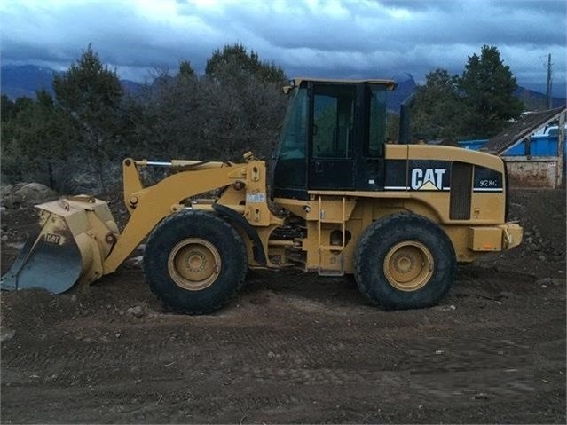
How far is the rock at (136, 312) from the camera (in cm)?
688.3
